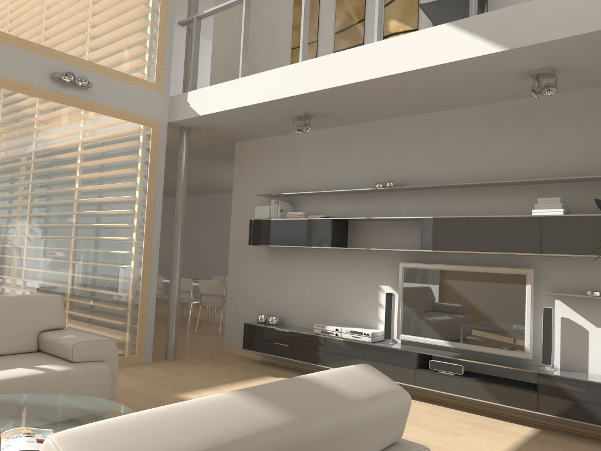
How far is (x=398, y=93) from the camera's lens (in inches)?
177

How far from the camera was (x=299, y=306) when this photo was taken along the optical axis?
233 inches

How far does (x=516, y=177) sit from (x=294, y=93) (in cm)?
208

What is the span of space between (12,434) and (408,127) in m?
4.19

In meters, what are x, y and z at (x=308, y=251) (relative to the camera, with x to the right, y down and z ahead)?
(0.09, 0.30, 5.88)

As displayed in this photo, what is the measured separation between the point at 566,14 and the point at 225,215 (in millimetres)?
9921

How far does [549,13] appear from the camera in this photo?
3351mm

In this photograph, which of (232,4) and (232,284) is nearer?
(232,4)

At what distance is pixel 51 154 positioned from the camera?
493cm

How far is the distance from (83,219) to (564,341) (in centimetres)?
449

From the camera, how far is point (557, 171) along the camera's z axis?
4.27m

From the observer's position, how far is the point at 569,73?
386 centimetres

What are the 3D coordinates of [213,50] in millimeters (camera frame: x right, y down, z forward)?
(-1207, -2442, 7255)

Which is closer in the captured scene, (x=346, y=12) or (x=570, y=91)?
(x=570, y=91)

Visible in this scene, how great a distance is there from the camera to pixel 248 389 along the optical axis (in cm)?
151

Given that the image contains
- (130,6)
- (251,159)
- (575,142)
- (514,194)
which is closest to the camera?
(575,142)

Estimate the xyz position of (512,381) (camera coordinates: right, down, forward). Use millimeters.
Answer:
(1745, 1282, 4281)

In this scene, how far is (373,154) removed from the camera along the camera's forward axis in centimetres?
543

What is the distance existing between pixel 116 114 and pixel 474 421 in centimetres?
449

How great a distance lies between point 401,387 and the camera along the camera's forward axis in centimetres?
190

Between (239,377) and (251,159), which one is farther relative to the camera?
(251,159)

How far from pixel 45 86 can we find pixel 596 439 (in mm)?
5525

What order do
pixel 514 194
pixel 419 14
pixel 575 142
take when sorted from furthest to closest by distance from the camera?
pixel 419 14 → pixel 514 194 → pixel 575 142
